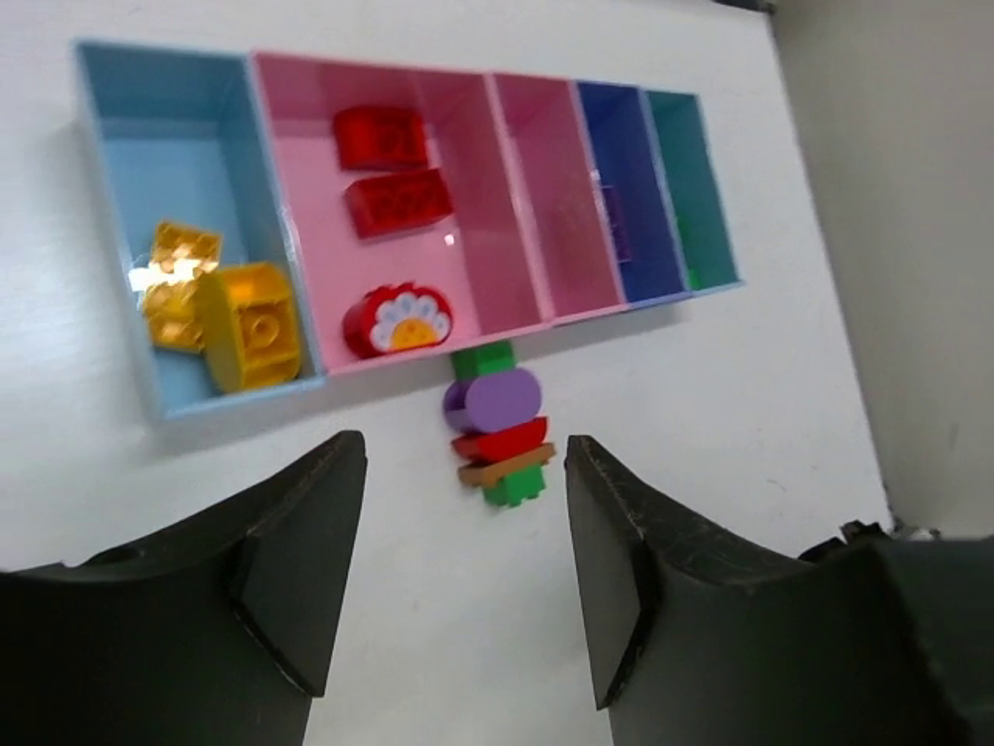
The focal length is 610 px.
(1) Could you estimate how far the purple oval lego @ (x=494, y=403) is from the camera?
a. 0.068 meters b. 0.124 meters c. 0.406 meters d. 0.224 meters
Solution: c. 0.406 meters
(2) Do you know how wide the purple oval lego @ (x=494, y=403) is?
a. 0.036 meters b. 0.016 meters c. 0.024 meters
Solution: a. 0.036 meters
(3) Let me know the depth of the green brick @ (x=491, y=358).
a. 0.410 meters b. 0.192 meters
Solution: a. 0.410 meters
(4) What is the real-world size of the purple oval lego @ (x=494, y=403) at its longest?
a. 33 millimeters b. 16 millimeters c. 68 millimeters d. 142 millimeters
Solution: c. 68 millimeters
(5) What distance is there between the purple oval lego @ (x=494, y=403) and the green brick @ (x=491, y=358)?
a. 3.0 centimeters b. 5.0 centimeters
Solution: a. 3.0 centimeters
